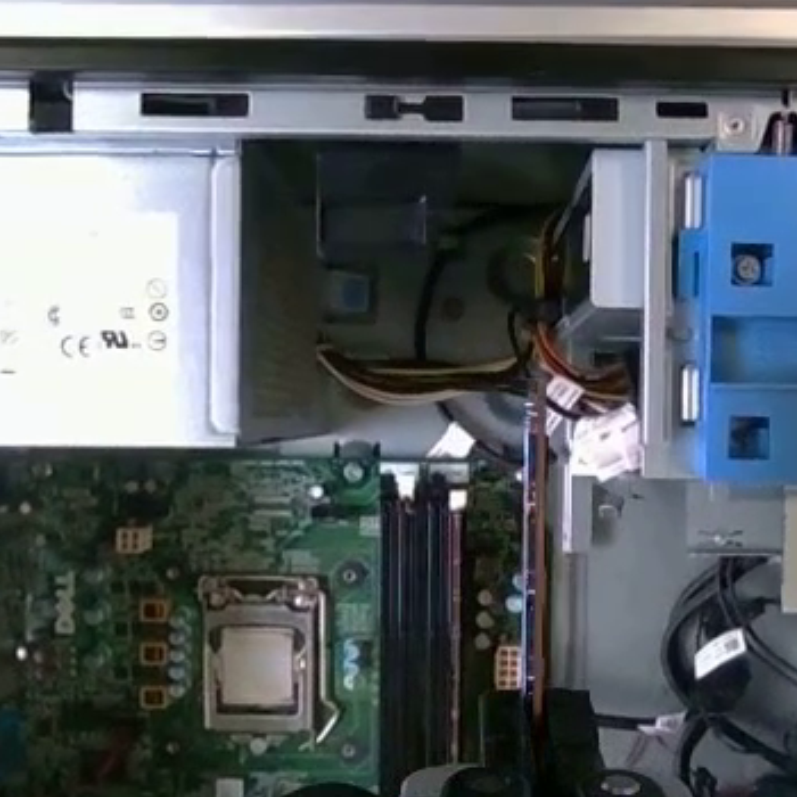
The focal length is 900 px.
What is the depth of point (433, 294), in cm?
38.7
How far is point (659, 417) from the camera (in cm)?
22.8
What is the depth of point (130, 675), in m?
0.38
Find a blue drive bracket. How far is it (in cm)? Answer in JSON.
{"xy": [768, 274], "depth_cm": 22.6}
